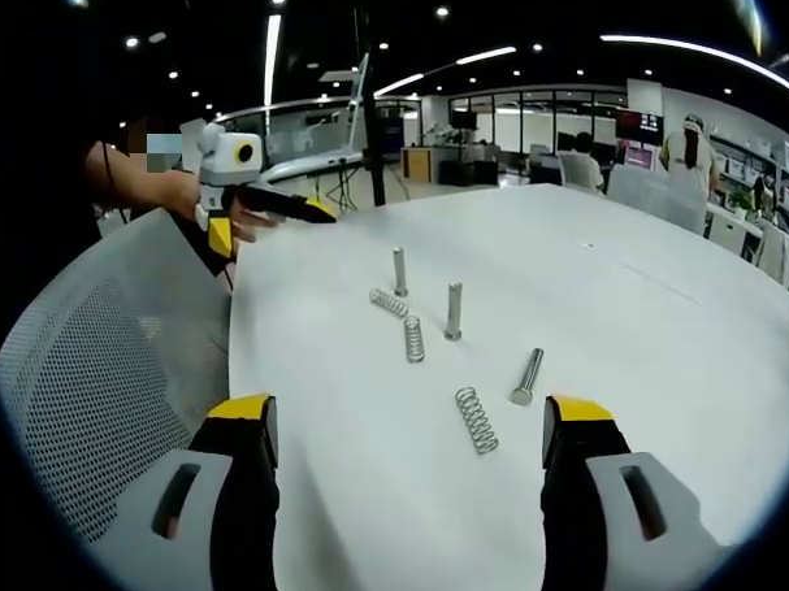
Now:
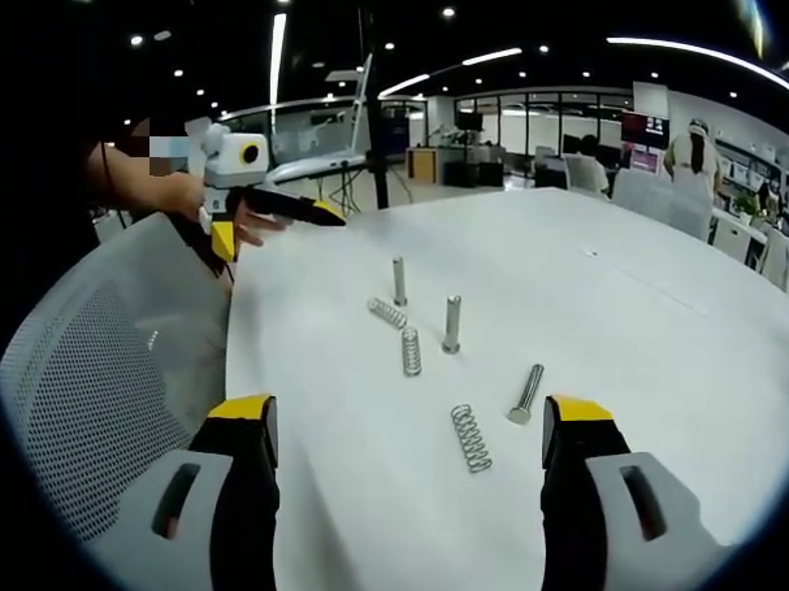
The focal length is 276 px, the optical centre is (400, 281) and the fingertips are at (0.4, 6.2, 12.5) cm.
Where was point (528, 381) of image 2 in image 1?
[529, 364]
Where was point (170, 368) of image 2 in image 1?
[172, 363]
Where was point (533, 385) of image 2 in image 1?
[533, 368]
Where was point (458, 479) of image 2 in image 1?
[463, 463]
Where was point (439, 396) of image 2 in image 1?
[443, 382]
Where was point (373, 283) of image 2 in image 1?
[374, 275]
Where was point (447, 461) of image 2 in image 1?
[452, 445]
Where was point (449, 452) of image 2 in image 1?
[454, 435]
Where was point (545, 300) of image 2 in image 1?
[542, 290]
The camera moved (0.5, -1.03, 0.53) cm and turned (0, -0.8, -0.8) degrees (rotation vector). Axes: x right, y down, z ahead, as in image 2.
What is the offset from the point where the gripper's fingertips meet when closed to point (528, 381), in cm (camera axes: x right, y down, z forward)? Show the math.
Same point in image 1: (529, 364)
Lens distortion: too large to triangulate
Depth ≈ 20.2 cm
Right of the camera ≈ 10.7 cm
Down from the camera ≈ 8.3 cm
Offset = (right, down, depth) − fingertips = (10.7, 8.3, 20.2) − (0.4, 6.2, 12.5) = (10.3, 2.1, 7.7) cm
Between the fingers? no
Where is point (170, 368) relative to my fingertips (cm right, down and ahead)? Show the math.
Same point in image 1: (172, 363)
Lens distortion: too large to triangulate
Depth ≈ 18.8 cm
Right of the camera ≈ -22.3 cm
Down from the camera ≈ 8.4 cm
Offset = (right, down, depth) − fingertips = (-22.3, 8.4, 18.8) − (0.4, 6.2, 12.5) = (-22.7, 2.2, 6.3) cm
Between the fingers? no
